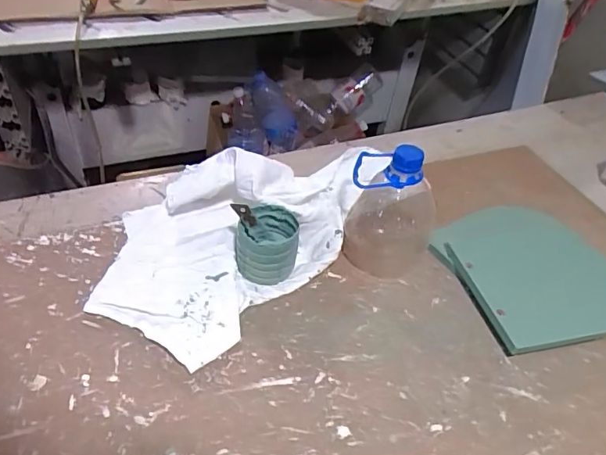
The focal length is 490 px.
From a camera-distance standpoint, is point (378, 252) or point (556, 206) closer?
point (378, 252)

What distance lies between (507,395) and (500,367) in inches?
1.13

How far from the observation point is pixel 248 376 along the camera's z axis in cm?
45.3

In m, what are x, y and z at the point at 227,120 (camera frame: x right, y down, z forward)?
(-0.259, -0.368, 1.659)

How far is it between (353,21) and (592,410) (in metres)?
1.01

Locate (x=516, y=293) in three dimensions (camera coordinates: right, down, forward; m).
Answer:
(0.227, 0.071, 0.535)

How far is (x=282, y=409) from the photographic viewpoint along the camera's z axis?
43.5cm

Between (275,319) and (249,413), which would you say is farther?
(275,319)

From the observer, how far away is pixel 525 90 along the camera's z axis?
1.36 m

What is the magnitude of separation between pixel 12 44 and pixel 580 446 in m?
1.25

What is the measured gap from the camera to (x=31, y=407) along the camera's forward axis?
0.41m

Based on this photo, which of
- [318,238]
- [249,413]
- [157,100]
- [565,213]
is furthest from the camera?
[157,100]

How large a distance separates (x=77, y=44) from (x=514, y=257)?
99.8 cm

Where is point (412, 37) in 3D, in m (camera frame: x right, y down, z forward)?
(0.335, -0.585, 1.550)

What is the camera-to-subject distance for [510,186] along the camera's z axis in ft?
2.22

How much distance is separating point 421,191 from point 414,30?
39.89 inches

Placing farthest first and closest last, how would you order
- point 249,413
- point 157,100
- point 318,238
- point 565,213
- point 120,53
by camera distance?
point 157,100
point 120,53
point 565,213
point 318,238
point 249,413

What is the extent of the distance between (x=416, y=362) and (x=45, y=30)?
1100 millimetres

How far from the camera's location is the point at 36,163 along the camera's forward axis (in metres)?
2.24

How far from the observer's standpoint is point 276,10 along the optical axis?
126.9cm

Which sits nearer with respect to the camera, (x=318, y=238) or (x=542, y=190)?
(x=318, y=238)

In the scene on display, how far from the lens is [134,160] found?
1.67m

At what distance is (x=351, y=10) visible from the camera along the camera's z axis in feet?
3.86
